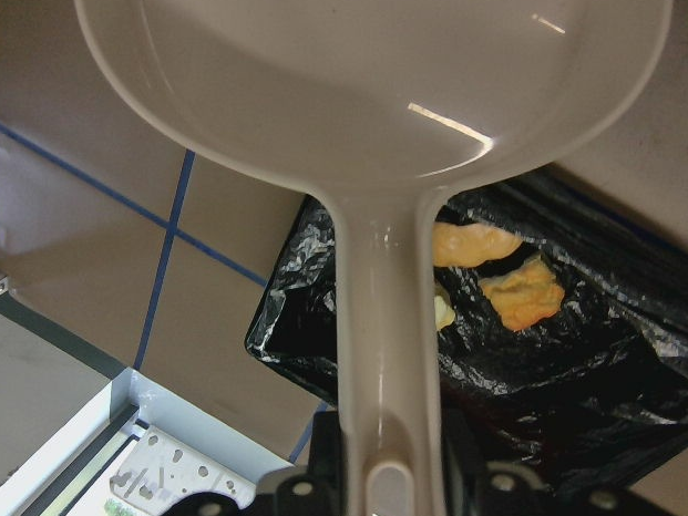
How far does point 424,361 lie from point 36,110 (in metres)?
0.556

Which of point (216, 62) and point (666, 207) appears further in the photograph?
point (666, 207)

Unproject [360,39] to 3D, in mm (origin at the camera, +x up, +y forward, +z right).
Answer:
(98, 230, 7)

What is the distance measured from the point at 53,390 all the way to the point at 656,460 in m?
1.903

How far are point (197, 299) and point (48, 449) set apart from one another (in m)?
1.505

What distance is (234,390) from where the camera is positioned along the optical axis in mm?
641

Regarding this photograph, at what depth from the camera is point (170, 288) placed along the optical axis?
1.958 feet

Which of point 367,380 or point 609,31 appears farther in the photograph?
point 609,31

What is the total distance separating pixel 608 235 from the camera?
389 millimetres

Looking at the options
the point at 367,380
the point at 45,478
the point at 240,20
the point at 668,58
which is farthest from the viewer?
the point at 45,478

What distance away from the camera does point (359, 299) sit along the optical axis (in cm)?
15.0

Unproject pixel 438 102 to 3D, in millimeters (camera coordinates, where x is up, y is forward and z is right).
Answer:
(68, 223, 41)

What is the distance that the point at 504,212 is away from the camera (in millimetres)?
385

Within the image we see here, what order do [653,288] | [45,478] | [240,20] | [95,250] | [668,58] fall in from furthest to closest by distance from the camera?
1. [45,478]
2. [95,250]
3. [653,288]
4. [668,58]
5. [240,20]

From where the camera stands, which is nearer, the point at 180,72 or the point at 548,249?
the point at 180,72

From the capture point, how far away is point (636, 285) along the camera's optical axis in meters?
0.385

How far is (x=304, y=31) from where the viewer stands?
0.230 metres

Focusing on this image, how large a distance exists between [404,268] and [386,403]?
0.128 feet

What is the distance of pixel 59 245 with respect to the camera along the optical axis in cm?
62.6

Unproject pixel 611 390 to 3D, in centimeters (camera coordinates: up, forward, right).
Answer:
(-11.0, 42.6, 22.3)

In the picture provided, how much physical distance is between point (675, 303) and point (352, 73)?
0.306 m

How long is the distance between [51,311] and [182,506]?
0.688 m

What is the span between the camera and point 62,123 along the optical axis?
0.536 metres
